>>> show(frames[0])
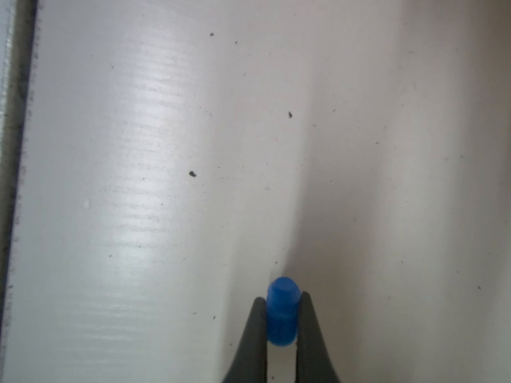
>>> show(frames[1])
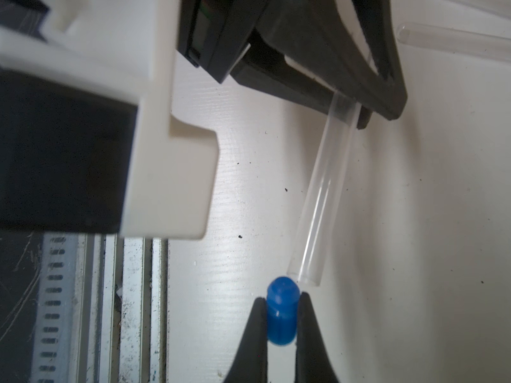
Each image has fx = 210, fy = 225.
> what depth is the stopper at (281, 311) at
around 0.086 m
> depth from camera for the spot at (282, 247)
around 0.193 m
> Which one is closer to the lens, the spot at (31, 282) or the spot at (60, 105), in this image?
the spot at (60, 105)
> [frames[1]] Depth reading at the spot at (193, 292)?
around 0.206 m
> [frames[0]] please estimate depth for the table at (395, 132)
around 0.122 m
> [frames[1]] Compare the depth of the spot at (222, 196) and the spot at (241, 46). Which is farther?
the spot at (222, 196)
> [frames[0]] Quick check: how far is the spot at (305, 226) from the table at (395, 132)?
around 0.076 m
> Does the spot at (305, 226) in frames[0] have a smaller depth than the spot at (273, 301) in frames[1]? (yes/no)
no
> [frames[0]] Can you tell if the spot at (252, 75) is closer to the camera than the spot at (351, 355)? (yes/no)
yes
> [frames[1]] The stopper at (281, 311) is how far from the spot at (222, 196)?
around 0.137 m
